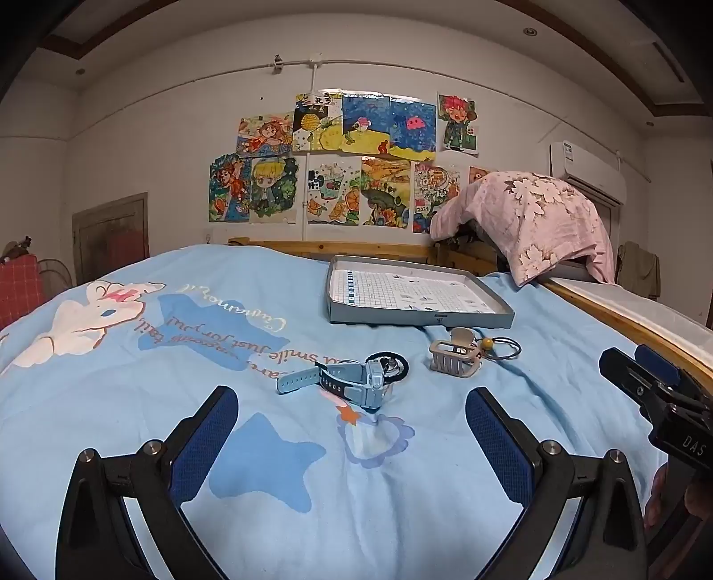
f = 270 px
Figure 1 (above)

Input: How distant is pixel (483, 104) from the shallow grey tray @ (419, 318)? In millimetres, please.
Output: 1524 mm
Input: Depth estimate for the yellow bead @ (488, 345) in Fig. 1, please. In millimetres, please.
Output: 368 mm
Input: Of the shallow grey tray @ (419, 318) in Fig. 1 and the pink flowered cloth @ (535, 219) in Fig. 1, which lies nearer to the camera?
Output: the shallow grey tray
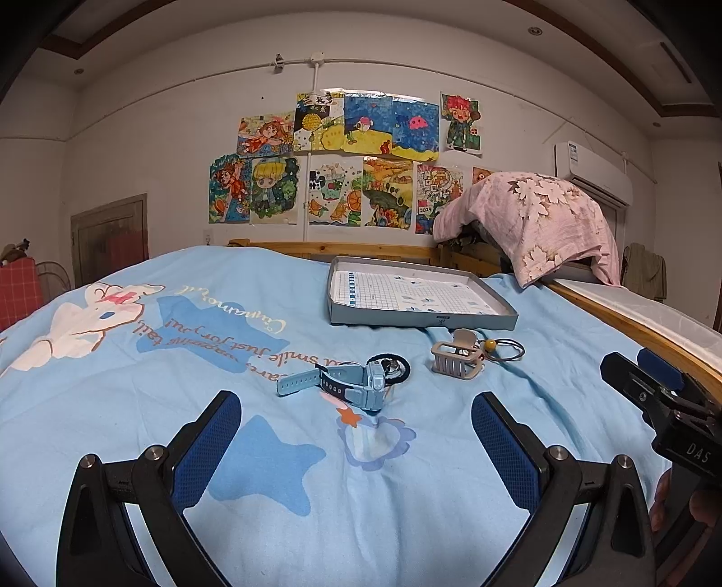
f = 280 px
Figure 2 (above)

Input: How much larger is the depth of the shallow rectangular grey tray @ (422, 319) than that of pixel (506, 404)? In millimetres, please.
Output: 185 mm
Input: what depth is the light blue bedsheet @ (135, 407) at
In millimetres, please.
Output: 166 mm
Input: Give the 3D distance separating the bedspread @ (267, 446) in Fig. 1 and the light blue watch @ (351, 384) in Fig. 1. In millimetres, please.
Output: 105 mm
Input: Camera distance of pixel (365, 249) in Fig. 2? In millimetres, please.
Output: 1346 mm
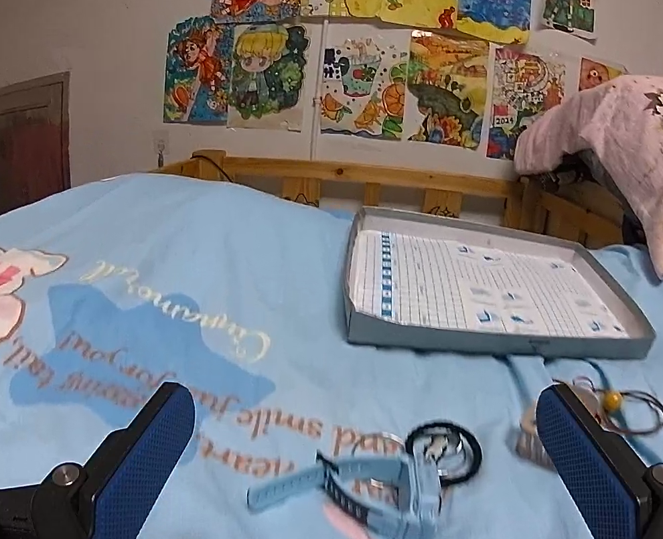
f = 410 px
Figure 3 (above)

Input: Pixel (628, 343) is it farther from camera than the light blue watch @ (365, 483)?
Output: yes
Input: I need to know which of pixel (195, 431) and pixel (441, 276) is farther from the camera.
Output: pixel (441, 276)
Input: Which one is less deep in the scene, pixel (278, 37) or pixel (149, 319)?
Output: pixel (149, 319)
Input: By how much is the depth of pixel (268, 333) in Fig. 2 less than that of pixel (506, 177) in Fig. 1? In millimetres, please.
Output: 336 mm
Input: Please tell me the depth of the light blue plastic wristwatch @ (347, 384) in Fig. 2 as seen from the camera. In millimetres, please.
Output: 257 mm
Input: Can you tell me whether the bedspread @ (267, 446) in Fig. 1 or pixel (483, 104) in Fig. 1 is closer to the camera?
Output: the bedspread @ (267, 446) in Fig. 1
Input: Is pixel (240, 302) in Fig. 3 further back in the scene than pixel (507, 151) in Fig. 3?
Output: no
